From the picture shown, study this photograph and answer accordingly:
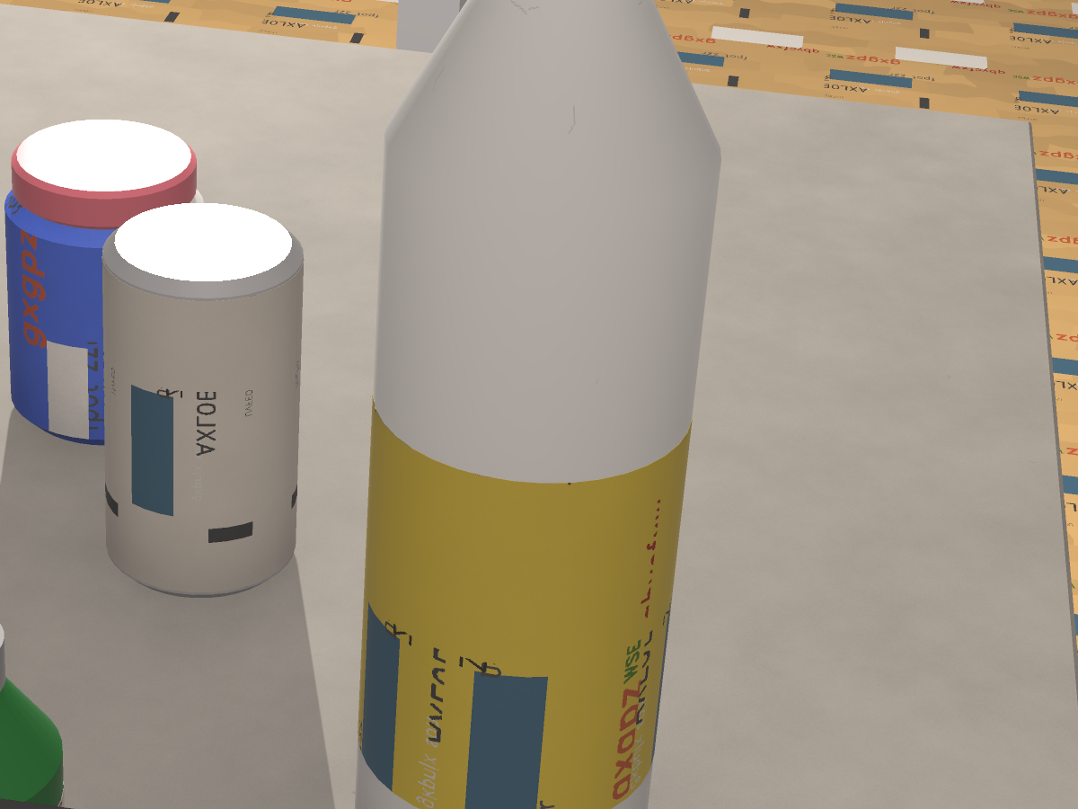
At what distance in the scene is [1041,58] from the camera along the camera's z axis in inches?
154.23

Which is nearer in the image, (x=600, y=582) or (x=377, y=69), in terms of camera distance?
(x=600, y=582)

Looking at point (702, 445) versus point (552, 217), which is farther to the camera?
point (702, 445)

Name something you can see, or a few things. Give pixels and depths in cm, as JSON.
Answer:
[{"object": "can", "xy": [201, 397], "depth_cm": 86.2}]

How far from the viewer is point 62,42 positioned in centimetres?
132.2

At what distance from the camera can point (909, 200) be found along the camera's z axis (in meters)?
1.23

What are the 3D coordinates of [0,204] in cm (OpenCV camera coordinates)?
(-23.6, -8.8, 115.8)

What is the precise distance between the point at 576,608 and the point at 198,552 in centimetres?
21.9

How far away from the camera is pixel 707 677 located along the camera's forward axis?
0.89m

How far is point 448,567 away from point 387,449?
36 millimetres

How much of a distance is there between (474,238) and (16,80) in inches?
26.47

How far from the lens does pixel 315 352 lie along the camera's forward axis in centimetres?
106.2

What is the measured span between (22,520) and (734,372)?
30.0 centimetres

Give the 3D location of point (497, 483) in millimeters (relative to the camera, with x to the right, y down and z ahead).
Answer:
(-11, 21, 690)

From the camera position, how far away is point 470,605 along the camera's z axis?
710 mm

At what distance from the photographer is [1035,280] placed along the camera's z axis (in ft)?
3.82

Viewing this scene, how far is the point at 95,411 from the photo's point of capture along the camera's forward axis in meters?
0.97

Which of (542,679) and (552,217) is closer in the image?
(552,217)
